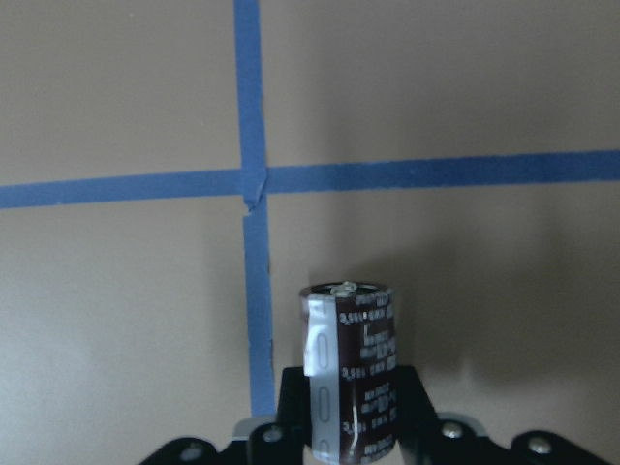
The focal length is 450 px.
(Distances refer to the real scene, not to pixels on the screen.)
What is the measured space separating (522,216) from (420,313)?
0.155 ft

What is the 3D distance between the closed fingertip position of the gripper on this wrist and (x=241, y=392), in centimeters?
4.2

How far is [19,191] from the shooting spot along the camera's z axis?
0.191m

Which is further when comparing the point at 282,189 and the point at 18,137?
the point at 18,137

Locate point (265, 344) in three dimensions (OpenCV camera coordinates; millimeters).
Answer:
(-18, 43, 171)

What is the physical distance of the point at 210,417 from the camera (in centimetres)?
17.8

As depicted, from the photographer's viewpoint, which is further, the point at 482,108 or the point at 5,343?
the point at 5,343

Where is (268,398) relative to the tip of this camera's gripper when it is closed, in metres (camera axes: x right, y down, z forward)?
(-0.029, 0.006, 0.011)

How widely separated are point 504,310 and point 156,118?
5.77 inches

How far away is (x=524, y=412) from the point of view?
15.2cm

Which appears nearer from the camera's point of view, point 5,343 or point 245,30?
point 245,30

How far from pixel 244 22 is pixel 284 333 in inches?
4.59

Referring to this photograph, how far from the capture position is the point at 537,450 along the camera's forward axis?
10.2 cm

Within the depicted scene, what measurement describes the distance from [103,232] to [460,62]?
151 millimetres

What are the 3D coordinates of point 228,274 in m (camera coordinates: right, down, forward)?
(-0.033, 0.017, 0.172)

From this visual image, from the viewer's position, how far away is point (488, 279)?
0.498 feet

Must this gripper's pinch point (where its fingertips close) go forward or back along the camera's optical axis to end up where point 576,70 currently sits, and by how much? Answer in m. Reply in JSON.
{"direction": "back", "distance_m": 0.018}

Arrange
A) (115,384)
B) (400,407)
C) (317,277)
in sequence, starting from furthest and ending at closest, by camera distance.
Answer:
(115,384) > (317,277) > (400,407)

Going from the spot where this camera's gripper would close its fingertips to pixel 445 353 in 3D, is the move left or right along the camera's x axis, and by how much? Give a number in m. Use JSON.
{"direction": "right", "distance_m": 0.034}

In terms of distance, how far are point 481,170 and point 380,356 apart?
7.1cm

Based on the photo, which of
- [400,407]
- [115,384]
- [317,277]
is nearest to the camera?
[400,407]

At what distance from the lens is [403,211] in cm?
15.7

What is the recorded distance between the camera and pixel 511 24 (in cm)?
14.6

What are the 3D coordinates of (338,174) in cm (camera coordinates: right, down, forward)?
(0.9, -2.0, 16.1)

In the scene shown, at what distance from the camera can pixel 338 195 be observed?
161mm

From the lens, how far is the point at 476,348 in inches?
6.07

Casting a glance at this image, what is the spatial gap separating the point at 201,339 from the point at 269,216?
0.185 feet
